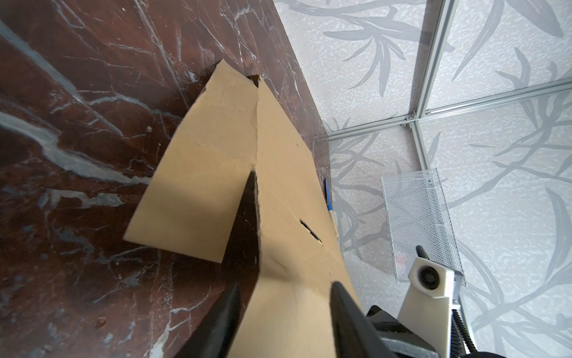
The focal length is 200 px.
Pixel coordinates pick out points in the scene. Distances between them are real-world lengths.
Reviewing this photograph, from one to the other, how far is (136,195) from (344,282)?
184 mm

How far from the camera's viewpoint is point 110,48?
14.0cm

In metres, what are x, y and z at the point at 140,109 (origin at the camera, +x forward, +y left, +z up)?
(0.154, 0.111, 0.049)

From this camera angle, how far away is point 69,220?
0.364ft

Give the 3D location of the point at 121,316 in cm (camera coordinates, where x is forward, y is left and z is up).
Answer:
(12.7, 10.4, -8.2)

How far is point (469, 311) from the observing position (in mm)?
638

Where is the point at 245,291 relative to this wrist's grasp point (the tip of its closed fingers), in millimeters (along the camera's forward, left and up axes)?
(150, 47, -77)

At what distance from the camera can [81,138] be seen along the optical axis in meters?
0.120

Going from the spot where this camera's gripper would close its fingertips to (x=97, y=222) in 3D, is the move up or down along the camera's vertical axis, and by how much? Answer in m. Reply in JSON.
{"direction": "up", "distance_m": 0.026}

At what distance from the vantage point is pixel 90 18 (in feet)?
0.431

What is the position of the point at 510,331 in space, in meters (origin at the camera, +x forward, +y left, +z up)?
(0.593, -0.665, -0.423)

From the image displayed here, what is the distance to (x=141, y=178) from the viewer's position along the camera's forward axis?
0.149m

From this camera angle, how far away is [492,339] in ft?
1.972

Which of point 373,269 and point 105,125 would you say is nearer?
point 105,125

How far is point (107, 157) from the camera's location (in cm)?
13.1

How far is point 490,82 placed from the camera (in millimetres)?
721

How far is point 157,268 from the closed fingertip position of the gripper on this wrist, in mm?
112

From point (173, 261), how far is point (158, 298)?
25mm

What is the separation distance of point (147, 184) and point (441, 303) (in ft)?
0.946

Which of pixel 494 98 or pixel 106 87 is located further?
pixel 494 98

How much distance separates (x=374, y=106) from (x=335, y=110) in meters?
0.161

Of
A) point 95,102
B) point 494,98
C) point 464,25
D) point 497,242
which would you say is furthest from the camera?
point 494,98

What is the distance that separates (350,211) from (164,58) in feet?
2.713

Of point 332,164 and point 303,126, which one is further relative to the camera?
point 332,164

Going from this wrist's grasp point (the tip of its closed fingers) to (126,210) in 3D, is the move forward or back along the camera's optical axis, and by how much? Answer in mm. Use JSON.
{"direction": "forward", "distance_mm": 43}

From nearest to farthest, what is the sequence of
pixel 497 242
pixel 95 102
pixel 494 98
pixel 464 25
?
pixel 95 102 → pixel 464 25 → pixel 497 242 → pixel 494 98

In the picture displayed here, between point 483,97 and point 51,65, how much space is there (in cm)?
115.0
